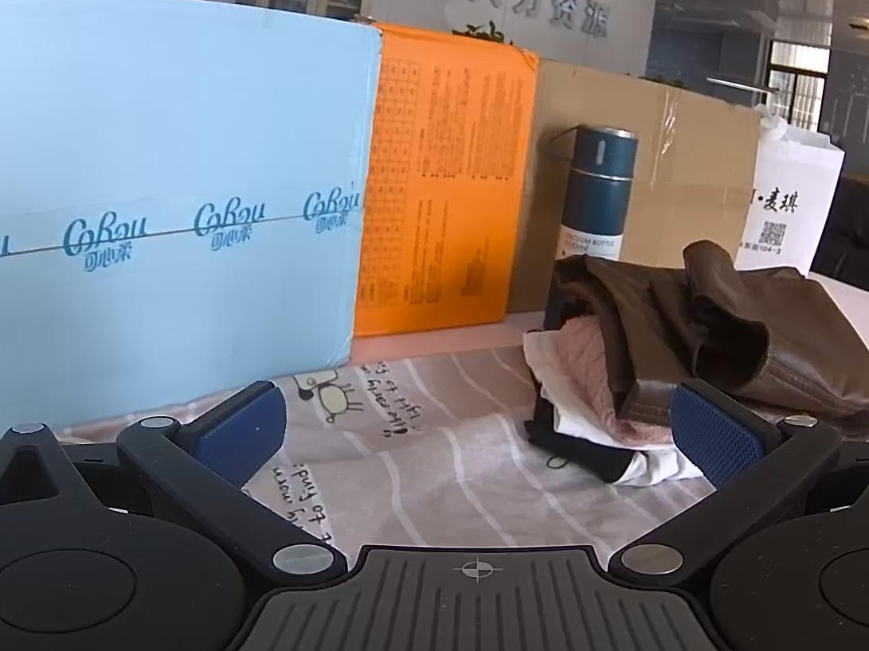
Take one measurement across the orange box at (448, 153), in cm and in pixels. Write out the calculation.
Physical size ~ 28.3 cm
Edge pixels: (437, 329), (457, 35)
Size in the image = sqrt((457 - 437)**2 + (329 - 35)**2) = 295 px
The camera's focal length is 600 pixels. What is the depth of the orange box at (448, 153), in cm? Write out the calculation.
Distance from the camera = focal length * physical size / size in the image = 600 * 28.3 / 295 = 57.6 cm
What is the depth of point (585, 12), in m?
5.53
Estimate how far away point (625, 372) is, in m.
0.35
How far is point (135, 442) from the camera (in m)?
0.08
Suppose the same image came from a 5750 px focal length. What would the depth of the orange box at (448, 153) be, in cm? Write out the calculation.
Distance from the camera = focal length * physical size / size in the image = 5750 * 28.3 / 295 = 551.6 cm
